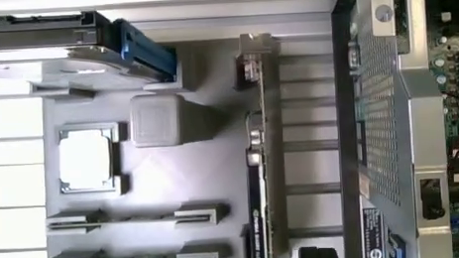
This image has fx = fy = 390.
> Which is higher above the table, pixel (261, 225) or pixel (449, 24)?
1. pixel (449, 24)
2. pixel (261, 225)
2.
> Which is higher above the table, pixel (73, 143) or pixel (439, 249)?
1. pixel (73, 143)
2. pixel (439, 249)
2.
